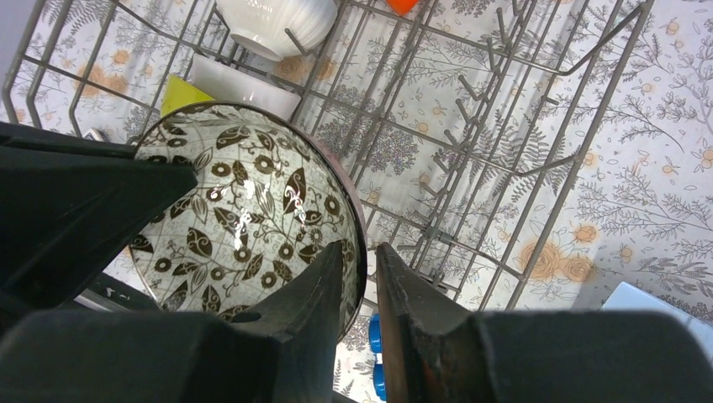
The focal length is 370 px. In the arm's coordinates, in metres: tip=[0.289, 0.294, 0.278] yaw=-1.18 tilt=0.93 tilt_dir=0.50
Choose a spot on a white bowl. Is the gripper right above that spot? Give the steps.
White bowl: at (221, 81)
Going straight down, the gripper lands at: (360, 249)
Error right in the picture ≈ -0.152 m
Error up in the picture ≈ 0.142 m
Picture right, in the arm's axes = (cos(yaw), sin(yaw)) = (cos(-1.18), sin(-1.18)) = (0.381, -0.925)
Picture up, in the arm's axes = (-sin(yaw), cos(yaw)) = (0.925, 0.381)
Move = error right * picture right + error up * picture up = -0.152 * (0.381, -0.925) + 0.142 * (0.925, 0.381) = (0.073, 0.195) m
New position = tip + move = (0.289, 0.294) + (0.073, 0.195) = (0.362, 0.489) m
Distance to move = sqrt(0.073^2 + 0.195^2) = 0.208 m
Lined up (within 0.02 m)? 0.208 >= 0.02, so no
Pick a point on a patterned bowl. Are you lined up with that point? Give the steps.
Patterned bowl: at (239, 237)
Going straight down, the gripper lands at: (360, 249)
Error right in the picture ≈ -0.072 m
Error up in the picture ≈ 0.004 m
Picture right, in the arm's axes = (cos(yaw), sin(yaw)) = (cos(-1.18), sin(-1.18)) = (0.381, -0.925)
Picture up, in the arm's axes = (-sin(yaw), cos(yaw)) = (0.925, 0.381)
Move = error right * picture right + error up * picture up = -0.072 * (0.381, -0.925) + 0.004 * (0.925, 0.381) = (-0.024, 0.068) m
New position = tip + move = (0.289, 0.294) + (-0.024, 0.068) = (0.265, 0.362) m
Distance to move = sqrt((-0.024)^2 + 0.068^2) = 0.072 m
Lined up (within 0.02 m)? 0.072 >= 0.02, so no
